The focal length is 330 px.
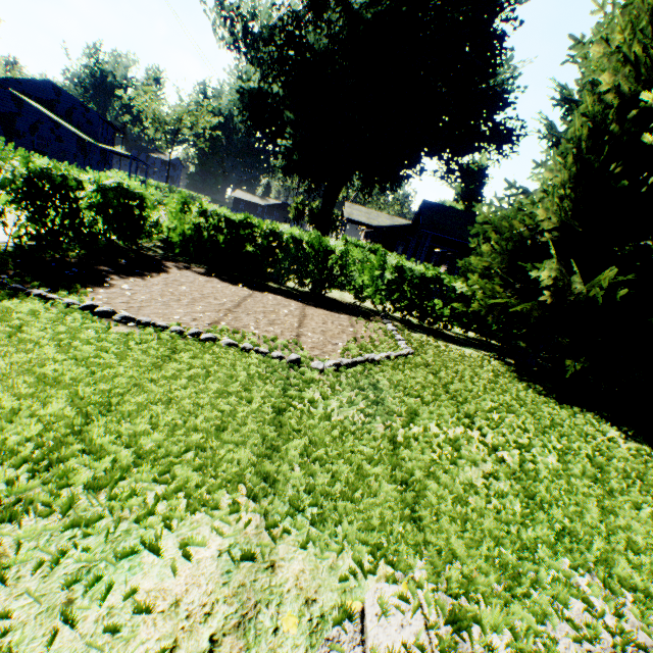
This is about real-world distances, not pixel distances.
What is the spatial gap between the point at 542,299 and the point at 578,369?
1768 millimetres

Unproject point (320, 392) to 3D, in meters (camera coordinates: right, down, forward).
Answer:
(-0.07, 0.85, 4.22)

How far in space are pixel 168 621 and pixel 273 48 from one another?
85.9 feet

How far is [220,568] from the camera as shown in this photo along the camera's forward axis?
6.22 feet

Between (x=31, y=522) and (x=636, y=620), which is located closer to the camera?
(x=31, y=522)

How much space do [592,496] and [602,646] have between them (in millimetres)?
2021

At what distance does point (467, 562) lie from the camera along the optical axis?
235 centimetres

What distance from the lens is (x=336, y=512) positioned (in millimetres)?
2486

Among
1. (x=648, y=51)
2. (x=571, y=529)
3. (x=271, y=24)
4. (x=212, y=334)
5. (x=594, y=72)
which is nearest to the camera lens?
(x=571, y=529)

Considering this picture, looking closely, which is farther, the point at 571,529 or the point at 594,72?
the point at 594,72

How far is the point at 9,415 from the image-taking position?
242 cm

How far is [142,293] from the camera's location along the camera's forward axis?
6090mm

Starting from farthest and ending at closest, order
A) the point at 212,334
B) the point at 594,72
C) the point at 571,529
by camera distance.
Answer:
the point at 594,72 > the point at 212,334 > the point at 571,529

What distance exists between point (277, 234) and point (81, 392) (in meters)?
7.65

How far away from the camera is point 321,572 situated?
6.61ft

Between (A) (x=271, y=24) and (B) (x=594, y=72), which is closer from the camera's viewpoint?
(B) (x=594, y=72)

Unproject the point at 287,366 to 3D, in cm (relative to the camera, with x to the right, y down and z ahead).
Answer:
(-56, 57, 464)

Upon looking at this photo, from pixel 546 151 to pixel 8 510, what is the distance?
10.4m

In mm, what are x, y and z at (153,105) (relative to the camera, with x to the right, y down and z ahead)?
(-35489, -45330, 67000)

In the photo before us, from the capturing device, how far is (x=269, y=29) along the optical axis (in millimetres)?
18656

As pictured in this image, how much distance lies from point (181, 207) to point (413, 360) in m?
7.65

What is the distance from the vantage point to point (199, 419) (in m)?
2.98

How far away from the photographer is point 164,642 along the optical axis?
1522 mm
